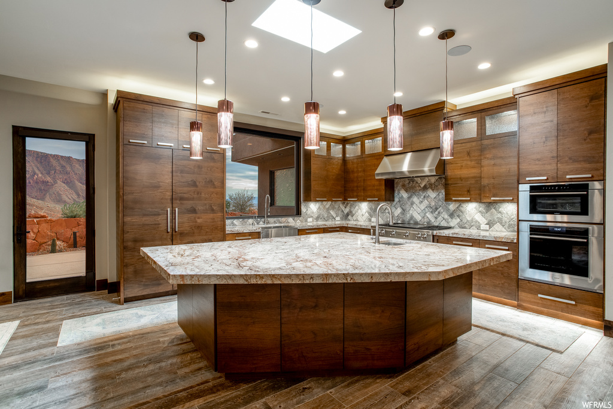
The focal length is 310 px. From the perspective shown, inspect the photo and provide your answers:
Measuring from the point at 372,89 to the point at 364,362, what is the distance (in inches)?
132

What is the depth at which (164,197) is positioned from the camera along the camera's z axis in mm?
4012

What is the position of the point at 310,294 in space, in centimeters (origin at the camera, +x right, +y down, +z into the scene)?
(3, 60, 206)

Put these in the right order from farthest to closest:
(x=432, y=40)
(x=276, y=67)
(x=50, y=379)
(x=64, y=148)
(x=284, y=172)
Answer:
(x=284, y=172)
(x=64, y=148)
(x=276, y=67)
(x=432, y=40)
(x=50, y=379)

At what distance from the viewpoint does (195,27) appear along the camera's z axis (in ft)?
8.85

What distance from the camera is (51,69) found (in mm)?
3521

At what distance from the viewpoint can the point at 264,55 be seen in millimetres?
3211

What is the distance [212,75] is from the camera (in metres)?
3.73

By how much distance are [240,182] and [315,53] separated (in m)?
2.70

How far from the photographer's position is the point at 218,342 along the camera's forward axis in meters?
2.02

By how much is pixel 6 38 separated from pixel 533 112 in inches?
210

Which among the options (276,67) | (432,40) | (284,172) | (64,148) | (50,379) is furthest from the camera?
(284,172)

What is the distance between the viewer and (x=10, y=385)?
6.77 ft

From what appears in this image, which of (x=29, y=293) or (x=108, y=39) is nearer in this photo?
(x=108, y=39)

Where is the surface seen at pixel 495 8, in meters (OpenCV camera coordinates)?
(1.46, -1.51, 2.41)

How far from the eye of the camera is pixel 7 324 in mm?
3098

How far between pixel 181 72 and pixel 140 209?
1.73m

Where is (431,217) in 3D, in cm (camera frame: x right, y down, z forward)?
(204, 20, 507)

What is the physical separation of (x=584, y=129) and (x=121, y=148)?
502cm

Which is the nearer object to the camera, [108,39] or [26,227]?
[108,39]

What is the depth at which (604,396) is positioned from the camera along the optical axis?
6.43 ft

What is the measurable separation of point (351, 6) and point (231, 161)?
10.8ft
